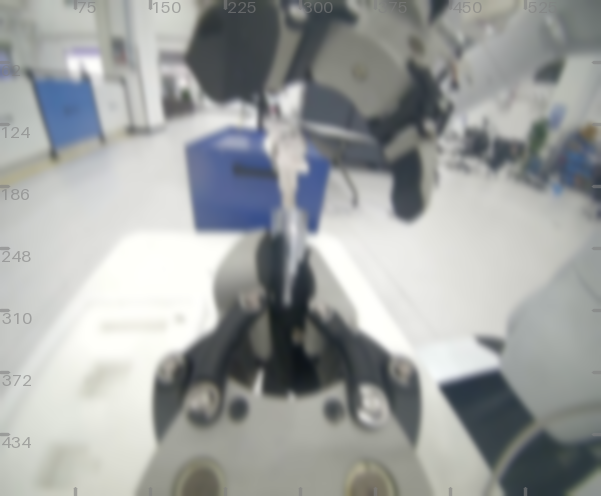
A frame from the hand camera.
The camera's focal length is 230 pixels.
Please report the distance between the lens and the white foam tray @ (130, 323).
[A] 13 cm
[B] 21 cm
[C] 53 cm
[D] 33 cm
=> D
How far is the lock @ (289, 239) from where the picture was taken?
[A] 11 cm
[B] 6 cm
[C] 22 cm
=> A
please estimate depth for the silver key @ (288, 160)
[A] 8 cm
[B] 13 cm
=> B
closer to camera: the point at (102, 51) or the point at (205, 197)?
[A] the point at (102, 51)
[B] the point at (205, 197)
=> B
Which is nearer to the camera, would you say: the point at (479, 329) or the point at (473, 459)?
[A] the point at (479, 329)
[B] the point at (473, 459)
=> B
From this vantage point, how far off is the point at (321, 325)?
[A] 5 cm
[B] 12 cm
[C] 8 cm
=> C
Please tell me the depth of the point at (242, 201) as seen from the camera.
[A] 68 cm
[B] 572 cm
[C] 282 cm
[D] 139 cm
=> A
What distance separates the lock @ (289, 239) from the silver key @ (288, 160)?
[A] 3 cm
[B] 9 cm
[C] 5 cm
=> C
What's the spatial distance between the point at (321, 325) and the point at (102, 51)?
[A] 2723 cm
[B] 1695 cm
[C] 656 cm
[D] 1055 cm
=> C
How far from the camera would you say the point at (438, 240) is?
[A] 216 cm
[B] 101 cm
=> A
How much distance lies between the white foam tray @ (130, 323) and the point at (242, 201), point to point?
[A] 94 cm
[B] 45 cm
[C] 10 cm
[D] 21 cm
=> B
